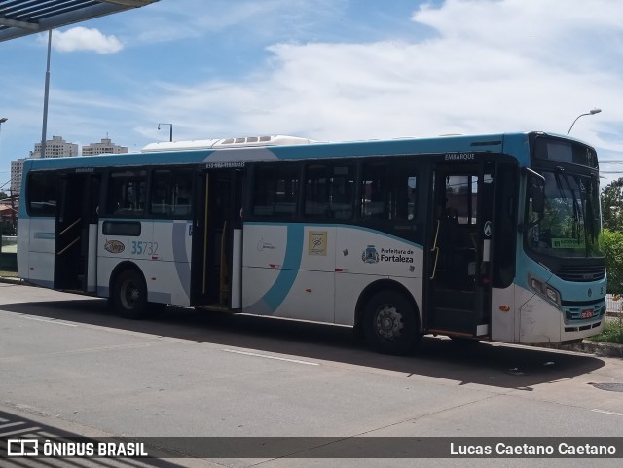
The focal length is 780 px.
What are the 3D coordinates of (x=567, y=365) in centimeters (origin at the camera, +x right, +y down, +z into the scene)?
(392, 202, 1191)

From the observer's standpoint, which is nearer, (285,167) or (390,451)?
(390,451)

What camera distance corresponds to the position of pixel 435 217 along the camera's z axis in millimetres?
11633

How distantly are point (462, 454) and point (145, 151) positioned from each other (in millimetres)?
10907

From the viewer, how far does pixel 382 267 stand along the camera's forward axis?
12117 millimetres

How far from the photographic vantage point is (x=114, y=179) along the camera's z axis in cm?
1630

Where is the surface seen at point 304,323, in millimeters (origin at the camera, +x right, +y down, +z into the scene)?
(-153, 1876, 16266)

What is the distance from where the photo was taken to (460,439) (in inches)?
291

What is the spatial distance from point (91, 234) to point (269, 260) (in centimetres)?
498

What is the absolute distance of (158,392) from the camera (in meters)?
9.18

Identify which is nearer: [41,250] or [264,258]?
[264,258]

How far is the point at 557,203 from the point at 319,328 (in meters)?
5.99

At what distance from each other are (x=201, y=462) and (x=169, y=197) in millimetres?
9261

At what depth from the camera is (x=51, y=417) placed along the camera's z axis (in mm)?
7840

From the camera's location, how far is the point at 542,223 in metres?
11.0

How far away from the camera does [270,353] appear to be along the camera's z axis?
40.4ft

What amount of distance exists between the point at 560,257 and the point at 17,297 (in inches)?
579

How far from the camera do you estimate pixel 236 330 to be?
1508cm

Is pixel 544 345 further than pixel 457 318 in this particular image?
Yes

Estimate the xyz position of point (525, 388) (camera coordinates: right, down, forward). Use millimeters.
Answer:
(2746, 1989, 9977)

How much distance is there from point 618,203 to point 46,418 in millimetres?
37097

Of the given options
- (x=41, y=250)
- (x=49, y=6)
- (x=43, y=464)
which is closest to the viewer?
(x=43, y=464)

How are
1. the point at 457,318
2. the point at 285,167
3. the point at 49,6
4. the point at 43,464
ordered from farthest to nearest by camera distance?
the point at 285,167 → the point at 457,318 → the point at 49,6 → the point at 43,464
